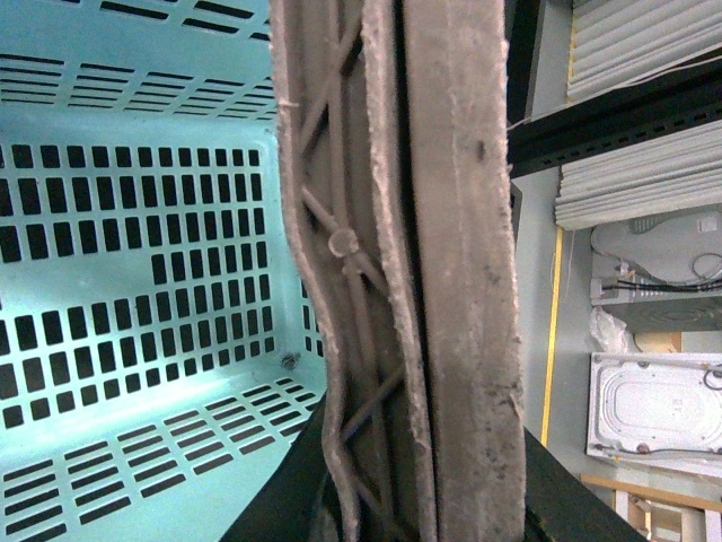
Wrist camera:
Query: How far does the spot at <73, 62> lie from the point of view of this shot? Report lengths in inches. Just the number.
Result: 8
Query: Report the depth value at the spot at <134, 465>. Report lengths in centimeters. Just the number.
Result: 27
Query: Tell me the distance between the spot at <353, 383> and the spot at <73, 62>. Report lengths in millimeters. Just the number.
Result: 207
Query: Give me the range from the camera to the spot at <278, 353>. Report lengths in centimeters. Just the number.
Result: 37
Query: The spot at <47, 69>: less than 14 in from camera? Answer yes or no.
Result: yes
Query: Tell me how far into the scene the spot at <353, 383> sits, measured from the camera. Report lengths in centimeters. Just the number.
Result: 8
